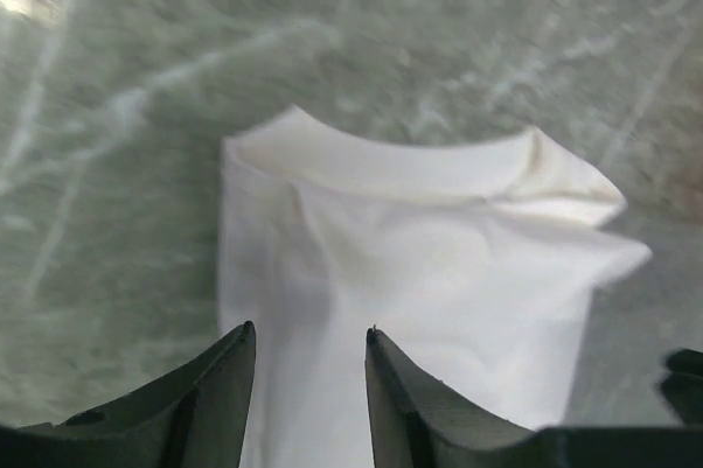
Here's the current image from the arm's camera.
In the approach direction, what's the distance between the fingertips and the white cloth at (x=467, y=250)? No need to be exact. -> approx. 9 cm
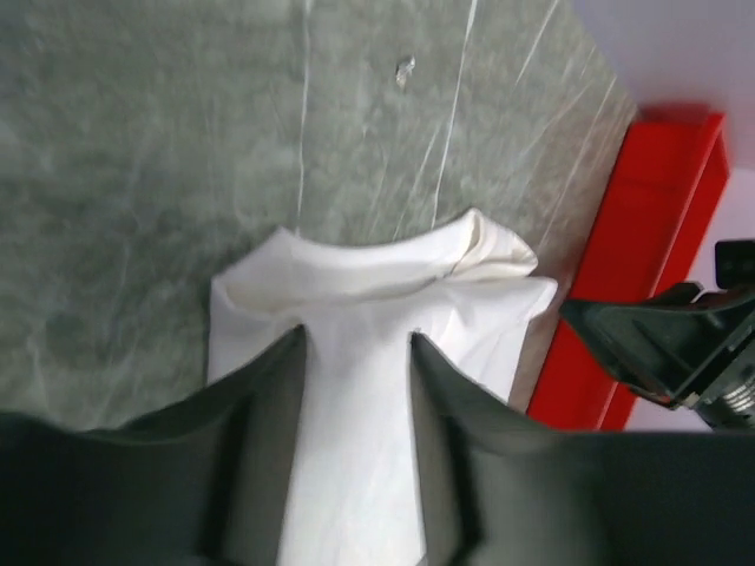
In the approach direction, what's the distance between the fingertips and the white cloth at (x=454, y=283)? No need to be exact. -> approx. 10 cm
